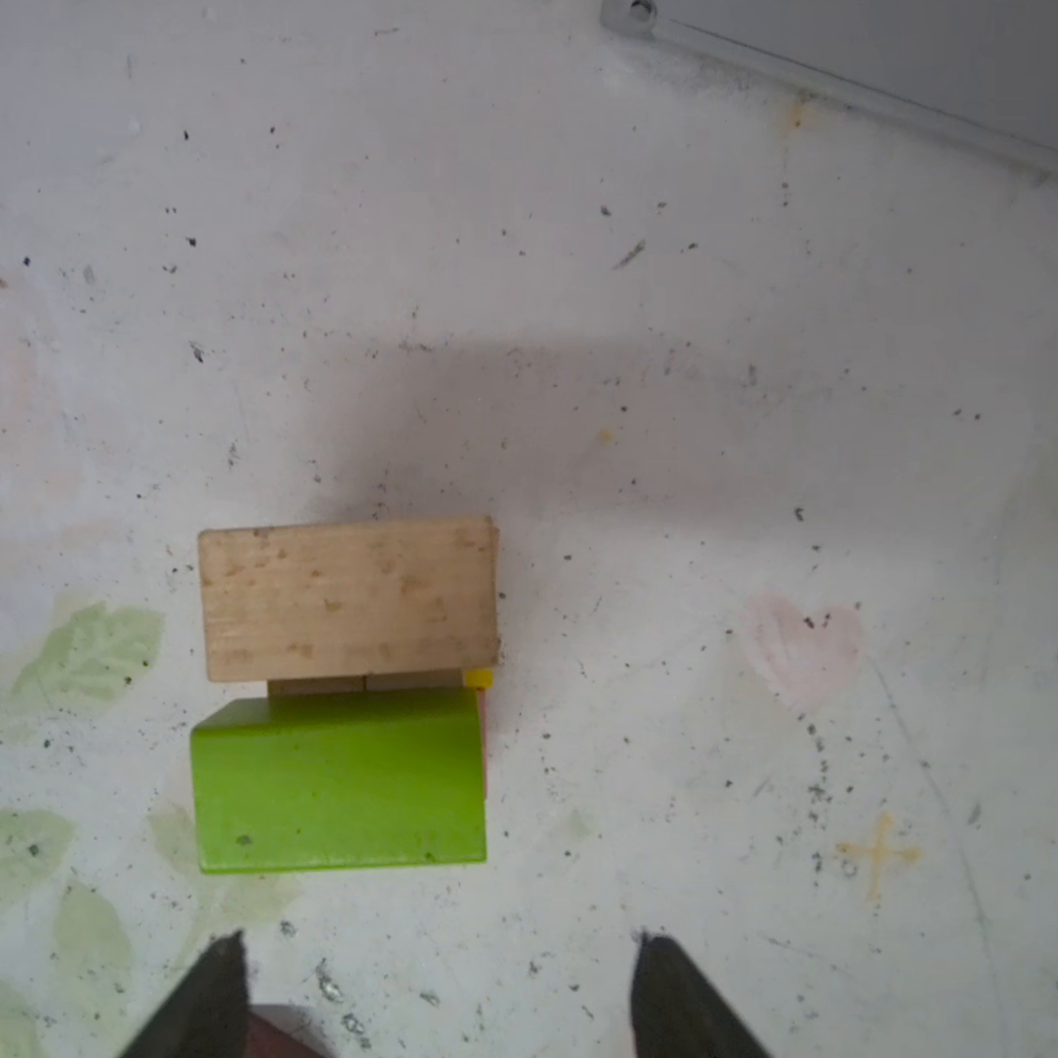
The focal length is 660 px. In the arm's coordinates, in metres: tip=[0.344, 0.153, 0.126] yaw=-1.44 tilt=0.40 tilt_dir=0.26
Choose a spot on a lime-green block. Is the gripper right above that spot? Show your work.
Lime-green block: at (331, 777)
Going straight down, the gripper lands at: (445, 844)
Offset right in the picture ≈ -0.023 m
Offset up in the picture ≈ 0.013 m
Picture right, in the arm's axes = (cos(yaw), sin(yaw)) = (cos(-1.44), sin(-1.44)) = (0.130, -0.991)
Picture up, in the arm's axes = (-sin(yaw), cos(yaw)) = (0.991, 0.130)
Move = offset right × picture right + offset up × picture up = -0.023 × (0.130, -0.991) + 0.013 × (0.991, 0.130) = (0.010, 0.024) m
Target = tip + move = (0.344, 0.153) + (0.010, 0.024) = (0.354, 0.177) m
Length of the move = √(0.010² + 0.024²) = 0.026 m
Lined up (within 0.02 m)? 0.026 ≥ 0.02, so no
